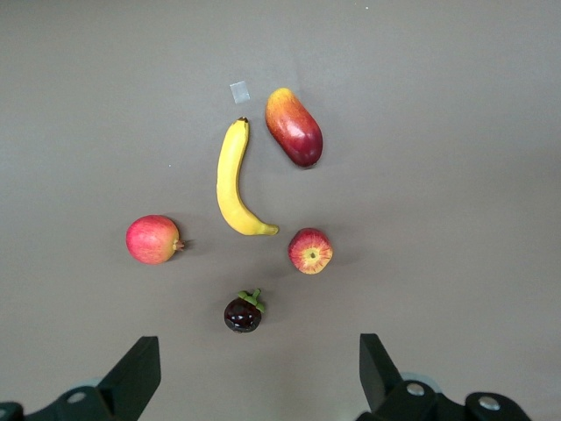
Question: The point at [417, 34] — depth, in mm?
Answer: It's roughly 512 millimeters from the lens.

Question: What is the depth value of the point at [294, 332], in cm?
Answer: 60.5 centimeters or so.

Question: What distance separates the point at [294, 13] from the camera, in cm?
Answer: Depth: 50.8 centimeters.

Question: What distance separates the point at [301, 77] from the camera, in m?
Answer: It's about 0.526 meters away.

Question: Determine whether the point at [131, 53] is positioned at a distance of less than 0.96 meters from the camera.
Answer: Yes

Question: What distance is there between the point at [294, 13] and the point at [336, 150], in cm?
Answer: They're about 21.4 centimeters apart.

